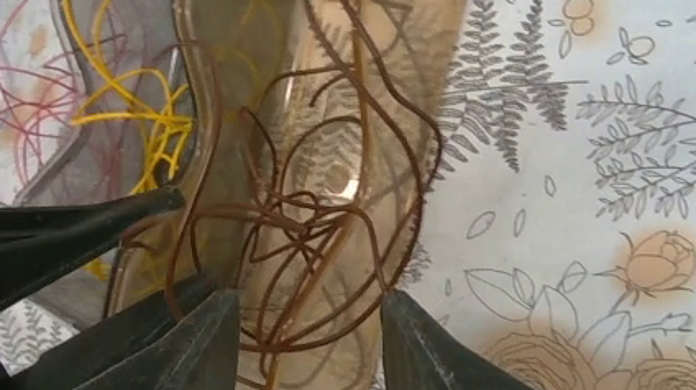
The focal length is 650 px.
Question: Turning the photo upside down by spinning it 180 degrees, on which side would the flowery cloth located at column 631, row 248 appear, right or left?
Answer: left

Question: Where should a text box go to avoid covering the flowery cloth located at column 631, row 248, right or left?
Answer: left

